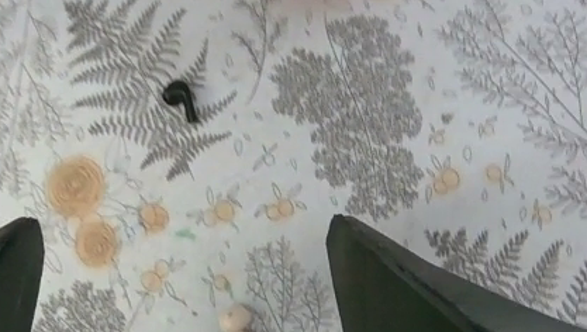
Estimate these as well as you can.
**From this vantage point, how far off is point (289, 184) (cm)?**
Somewhere near 37.3 cm.

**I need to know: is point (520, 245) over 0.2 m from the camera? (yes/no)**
yes

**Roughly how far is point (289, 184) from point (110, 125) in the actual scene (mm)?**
About 123 mm apart.

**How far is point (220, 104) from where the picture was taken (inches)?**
Somewhere near 15.3 in.

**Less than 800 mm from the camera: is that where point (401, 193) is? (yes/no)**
yes

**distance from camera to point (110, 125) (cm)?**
Around 38.7 cm.

